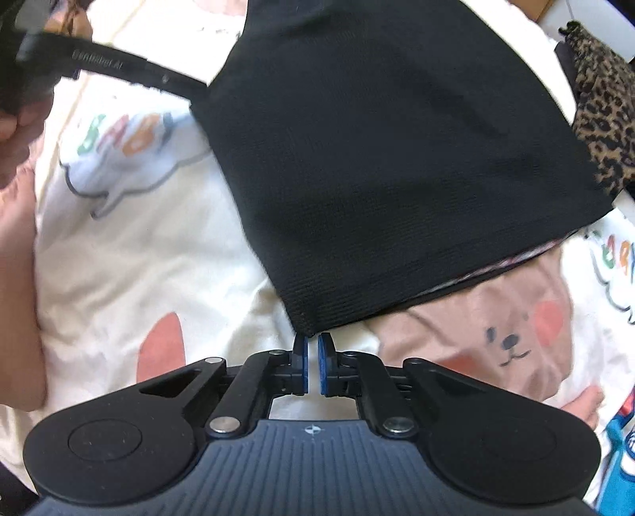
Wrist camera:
The bedsheet @ (151, 246): less than 88 mm from camera? (Y/N) N.
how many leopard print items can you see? There is one, at the right edge.
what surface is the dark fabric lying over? It's over a white bedsheet or blanket with cartoon prints.
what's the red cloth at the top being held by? The cloth is black, held by a black gripper.
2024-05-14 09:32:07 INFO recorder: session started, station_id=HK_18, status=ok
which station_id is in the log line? HK_18
Work out how far pixel (387, 104) is from the bedsheet @ (151, 246). Use mm. Tell me briefly. Estimated: 206 mm.
